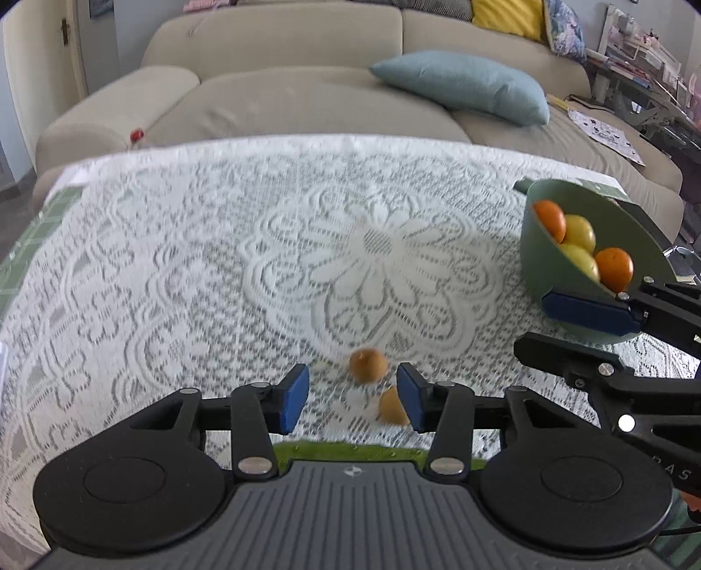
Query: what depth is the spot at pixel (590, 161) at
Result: Roughly 63.5 centimetres
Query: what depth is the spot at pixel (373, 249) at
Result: Roughly 31.1 centimetres
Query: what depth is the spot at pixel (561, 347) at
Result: Roughly 12.3 centimetres
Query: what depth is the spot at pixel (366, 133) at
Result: Roughly 52.2 centimetres
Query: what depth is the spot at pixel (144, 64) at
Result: Roughly 81.7 centimetres
